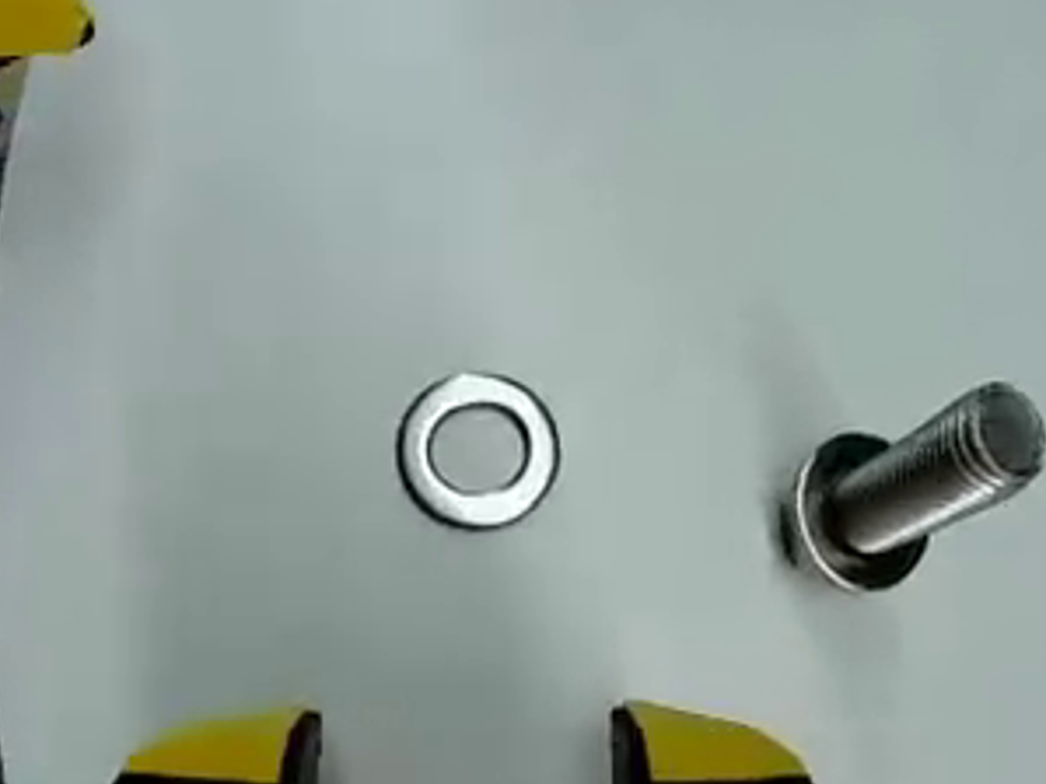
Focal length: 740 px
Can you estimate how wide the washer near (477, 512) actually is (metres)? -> ~0.036 metres
